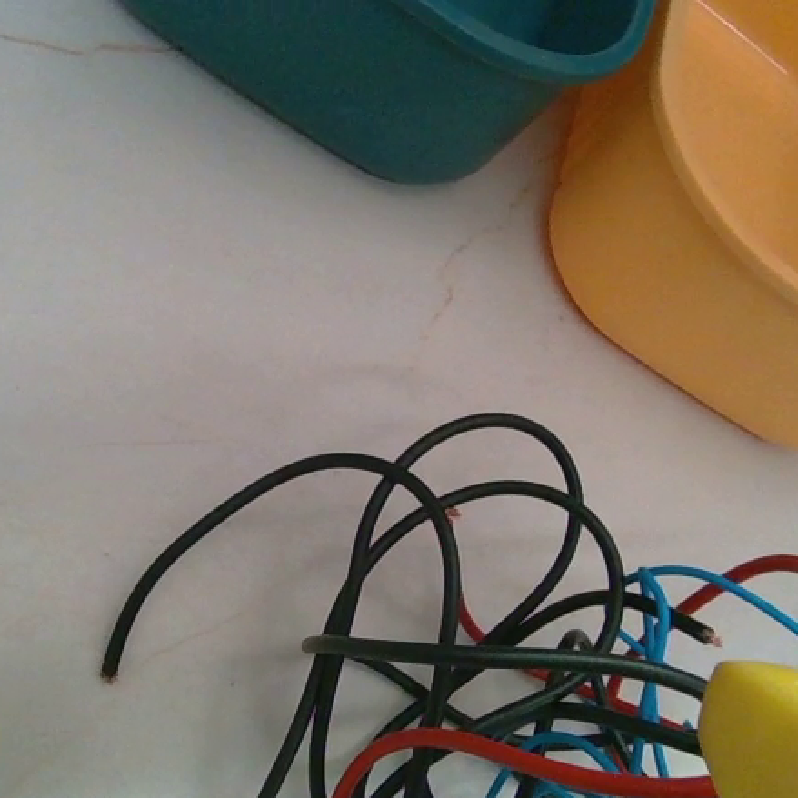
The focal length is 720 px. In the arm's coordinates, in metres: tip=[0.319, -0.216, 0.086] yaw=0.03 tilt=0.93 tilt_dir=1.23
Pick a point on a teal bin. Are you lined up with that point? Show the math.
Teal bin: pixel (420, 73)
Where the gripper would land, going straight down: (200, 715)
Error right in the image ≈ 0.031 m
Error up in the image ≈ 0.146 m
Image right, in the arm's axes = (cos(yaw), sin(yaw)) = (cos(0.03), sin(0.03)) = (1.000, 0.030)
Image up, in the arm's axes = (-sin(yaw), cos(yaw)) = (-0.030, 1.000)
Move = error right × image right + error up × image up = 0.031 × (1.000, 0.030) + 0.146 × (-0.030, 1.000) = (0.027, 0.147) m
Goal = tip + move = (0.319, -0.216) + (0.027, 0.147) = (0.346, -0.069) m
Length of the move = √(0.027² + 0.147²) = 0.149 m
Lined up (within 0.02 m)? 0.149 ≥ 0.02, so no
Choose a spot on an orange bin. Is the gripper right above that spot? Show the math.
Orange bin: pixel (729, 237)
Where the gripper would land, going straight down: (200, 715)
Error right in the image ≈ 0.109 m
Error up in the image ≈ 0.110 m
Image right, in the arm's axes = (cos(yaw), sin(yaw)) = (cos(0.03), sin(0.03)) = (1.000, 0.030)
Image up, in the arm's axes = (-sin(yaw), cos(yaw)) = (-0.030, 1.000)
Move = error right × image right + error up × image up = 0.109 × (1.000, 0.030) + 0.110 × (-0.030, 1.000) = (0.106, 0.113) m
Goal = tip + move = (0.319, -0.216) + (0.106, 0.113) = (0.425, -0.103) m
Length of the move = √(0.106² + 0.113²) = 0.155 m
Lined up (within 0.02 m)? 0.155 ≥ 0.02, so no
